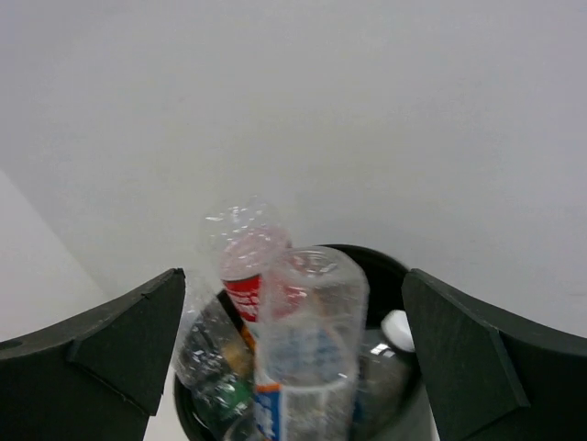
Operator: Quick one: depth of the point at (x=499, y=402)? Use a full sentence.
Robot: From where the picture was taken, the point at (x=499, y=402) is about 7.9 centimeters away.
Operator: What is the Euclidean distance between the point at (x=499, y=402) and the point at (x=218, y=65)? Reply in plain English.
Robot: Straight-line distance, the point at (x=499, y=402) to the point at (x=218, y=65): 41.2 centimeters.
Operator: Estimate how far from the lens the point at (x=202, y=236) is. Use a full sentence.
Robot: The camera sees the point at (x=202, y=236) at a depth of 59.5 centimeters.
